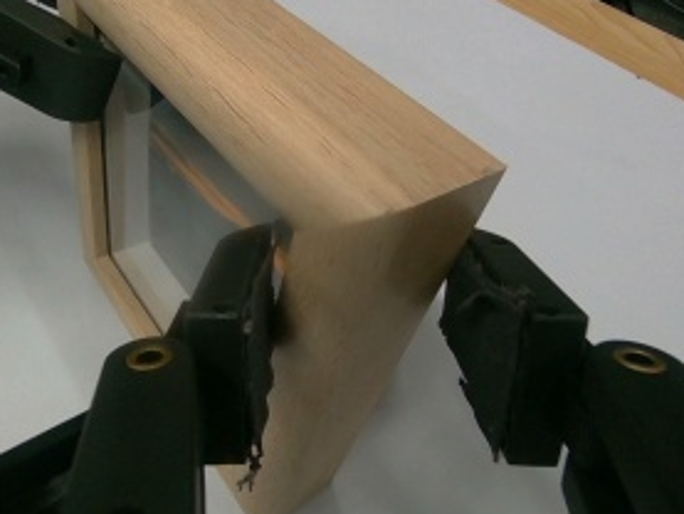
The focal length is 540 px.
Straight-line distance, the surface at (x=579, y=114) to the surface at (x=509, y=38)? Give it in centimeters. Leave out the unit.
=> 7.5
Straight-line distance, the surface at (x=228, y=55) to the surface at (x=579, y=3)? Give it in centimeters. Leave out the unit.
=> 39.5
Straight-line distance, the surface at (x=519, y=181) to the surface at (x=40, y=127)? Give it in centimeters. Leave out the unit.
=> 23.3
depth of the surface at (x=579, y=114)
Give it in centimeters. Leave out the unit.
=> 28.4
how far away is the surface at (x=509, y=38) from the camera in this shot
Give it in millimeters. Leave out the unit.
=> 327
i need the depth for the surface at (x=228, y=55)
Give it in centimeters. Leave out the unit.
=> 8.6
